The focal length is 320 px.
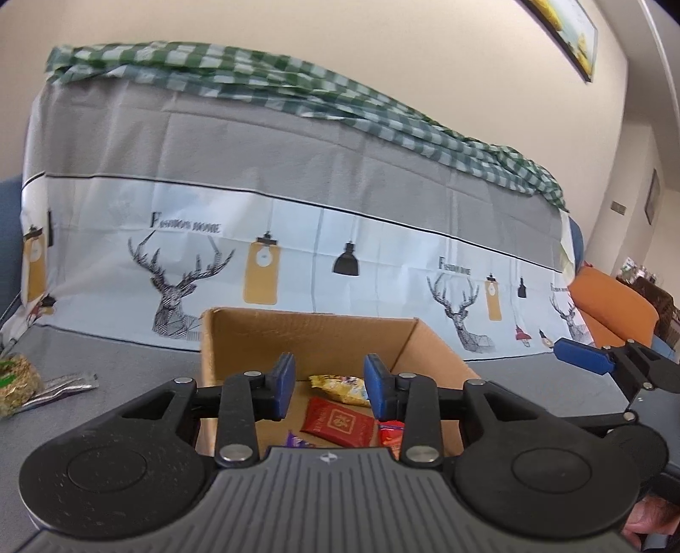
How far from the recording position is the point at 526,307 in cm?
87.8

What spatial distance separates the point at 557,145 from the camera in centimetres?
108.8

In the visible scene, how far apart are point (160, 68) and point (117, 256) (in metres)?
0.34

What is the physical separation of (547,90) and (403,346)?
4.262ft

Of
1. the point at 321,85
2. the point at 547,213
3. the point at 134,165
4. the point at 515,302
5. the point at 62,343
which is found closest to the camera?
the point at 62,343

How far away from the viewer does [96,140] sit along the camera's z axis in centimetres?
38.6

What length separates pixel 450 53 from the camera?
0.75m

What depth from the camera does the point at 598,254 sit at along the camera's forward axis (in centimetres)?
168.2

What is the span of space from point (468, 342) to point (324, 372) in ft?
1.44

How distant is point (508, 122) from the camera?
3.058 ft

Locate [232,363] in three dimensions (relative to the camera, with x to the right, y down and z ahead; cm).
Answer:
(-12.5, 10.0, 34.2)

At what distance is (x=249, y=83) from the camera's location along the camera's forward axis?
467mm

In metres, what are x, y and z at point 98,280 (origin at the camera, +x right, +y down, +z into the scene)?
(-0.399, 0.004, 0.412)

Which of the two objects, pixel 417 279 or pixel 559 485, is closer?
pixel 559 485

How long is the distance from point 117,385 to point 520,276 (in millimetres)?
1046

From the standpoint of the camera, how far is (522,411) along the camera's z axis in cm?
7.3

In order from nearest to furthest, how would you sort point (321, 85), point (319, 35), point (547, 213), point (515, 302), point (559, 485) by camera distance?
1. point (559, 485)
2. point (321, 85)
3. point (319, 35)
4. point (515, 302)
5. point (547, 213)

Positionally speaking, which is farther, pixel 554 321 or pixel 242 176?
pixel 554 321

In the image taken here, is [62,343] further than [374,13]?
No

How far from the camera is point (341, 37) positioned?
63.6 centimetres

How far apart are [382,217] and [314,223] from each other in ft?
0.51

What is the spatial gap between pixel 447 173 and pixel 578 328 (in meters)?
0.79

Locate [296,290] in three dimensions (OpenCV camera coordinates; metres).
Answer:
(-0.082, 0.025, 0.589)
